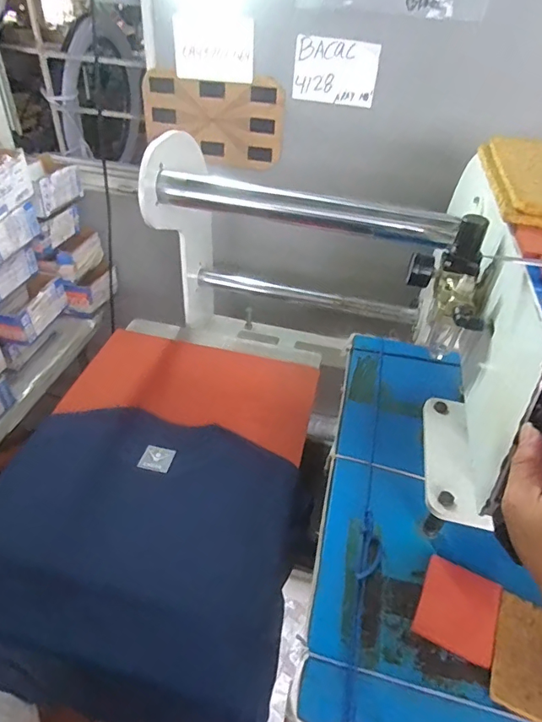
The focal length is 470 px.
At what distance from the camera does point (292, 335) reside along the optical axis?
1.159 m

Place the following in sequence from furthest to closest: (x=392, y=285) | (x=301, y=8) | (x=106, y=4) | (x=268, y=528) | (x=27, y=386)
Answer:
(x=106, y=4) > (x=392, y=285) > (x=27, y=386) > (x=301, y=8) > (x=268, y=528)

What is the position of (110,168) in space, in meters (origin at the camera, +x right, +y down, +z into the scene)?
(-0.376, -0.452, 1.107)

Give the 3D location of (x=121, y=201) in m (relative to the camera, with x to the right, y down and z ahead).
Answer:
(-0.356, -0.382, 1.129)

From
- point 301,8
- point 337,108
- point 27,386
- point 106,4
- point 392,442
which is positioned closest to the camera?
point 392,442

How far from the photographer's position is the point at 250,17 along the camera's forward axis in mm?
861

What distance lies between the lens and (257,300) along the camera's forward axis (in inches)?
45.17

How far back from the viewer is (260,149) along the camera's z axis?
1.000 metres

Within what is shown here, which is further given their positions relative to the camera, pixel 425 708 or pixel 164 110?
pixel 164 110

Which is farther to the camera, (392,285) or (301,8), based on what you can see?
(392,285)

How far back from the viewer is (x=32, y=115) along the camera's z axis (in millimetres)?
1194

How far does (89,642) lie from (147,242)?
3.027 ft

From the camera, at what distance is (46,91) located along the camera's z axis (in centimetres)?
118.6

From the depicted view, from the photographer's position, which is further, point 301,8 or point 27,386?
point 27,386

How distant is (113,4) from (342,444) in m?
1.387

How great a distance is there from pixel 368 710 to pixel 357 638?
61 mm

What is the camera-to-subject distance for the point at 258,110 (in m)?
0.952

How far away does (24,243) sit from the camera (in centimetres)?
95.1

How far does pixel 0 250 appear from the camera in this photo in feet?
2.876

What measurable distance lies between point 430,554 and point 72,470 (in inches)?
19.47

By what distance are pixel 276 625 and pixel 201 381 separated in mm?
418

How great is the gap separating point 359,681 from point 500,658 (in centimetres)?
14.6

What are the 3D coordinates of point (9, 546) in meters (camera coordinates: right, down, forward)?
(-0.336, 0.239, 0.607)
